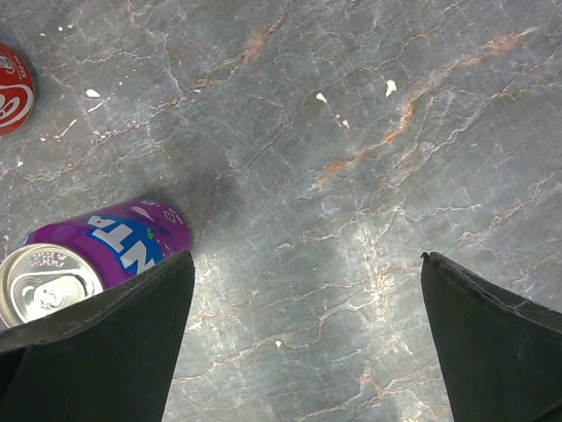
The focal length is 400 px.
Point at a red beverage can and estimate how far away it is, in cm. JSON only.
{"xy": [7, 84], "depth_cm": 25.1}
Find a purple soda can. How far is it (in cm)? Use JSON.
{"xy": [71, 259], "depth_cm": 18.4}
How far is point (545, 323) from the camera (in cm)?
8.1
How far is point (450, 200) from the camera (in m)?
0.286
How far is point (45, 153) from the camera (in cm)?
29.0
